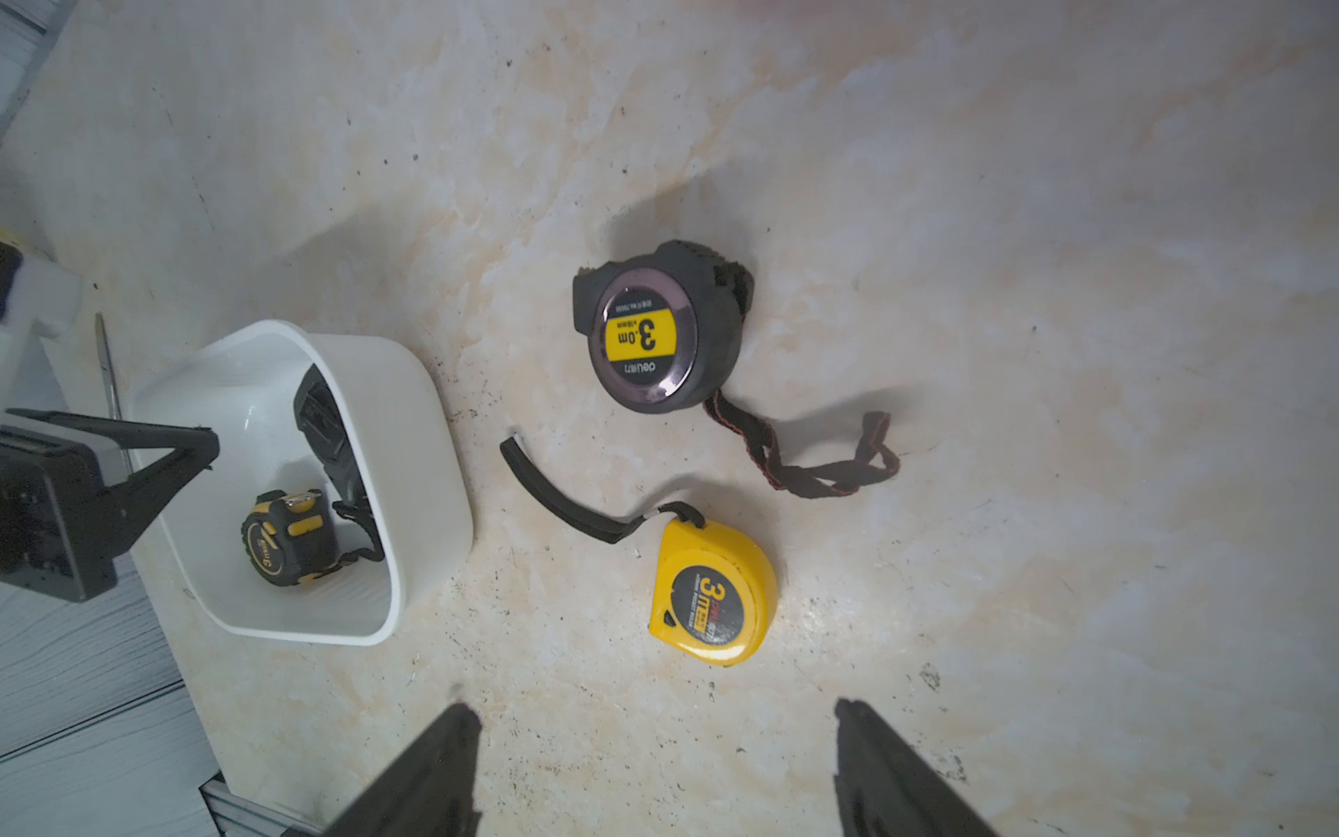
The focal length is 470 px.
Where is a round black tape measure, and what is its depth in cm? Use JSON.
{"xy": [662, 306], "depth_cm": 17.2}
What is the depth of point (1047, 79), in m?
0.144
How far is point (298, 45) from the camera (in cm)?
26.4
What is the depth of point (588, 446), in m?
0.247
